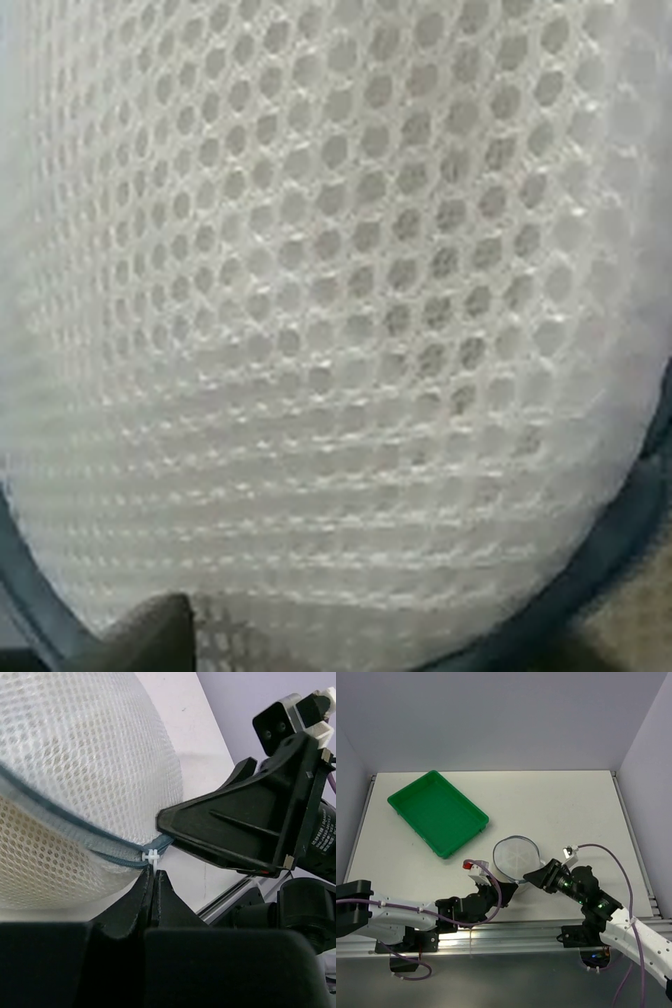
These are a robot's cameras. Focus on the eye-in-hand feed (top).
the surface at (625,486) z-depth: 112 mm
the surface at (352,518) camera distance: 124 mm
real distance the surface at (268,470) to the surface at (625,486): 38 mm
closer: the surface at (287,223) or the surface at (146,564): the surface at (287,223)
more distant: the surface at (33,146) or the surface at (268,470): the surface at (33,146)
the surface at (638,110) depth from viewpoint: 101 mm
